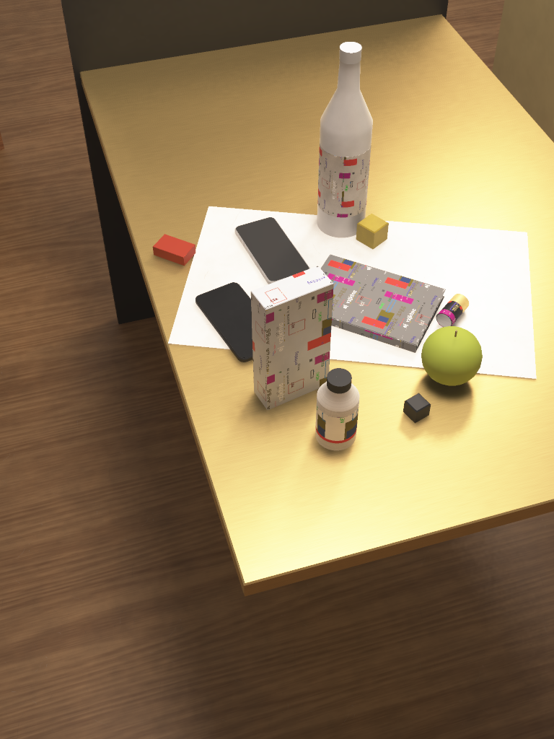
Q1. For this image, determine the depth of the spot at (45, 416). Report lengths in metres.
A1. 2.14 metres.

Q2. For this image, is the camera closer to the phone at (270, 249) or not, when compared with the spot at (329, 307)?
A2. No.

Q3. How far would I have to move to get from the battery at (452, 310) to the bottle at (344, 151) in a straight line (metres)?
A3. 0.28 metres.

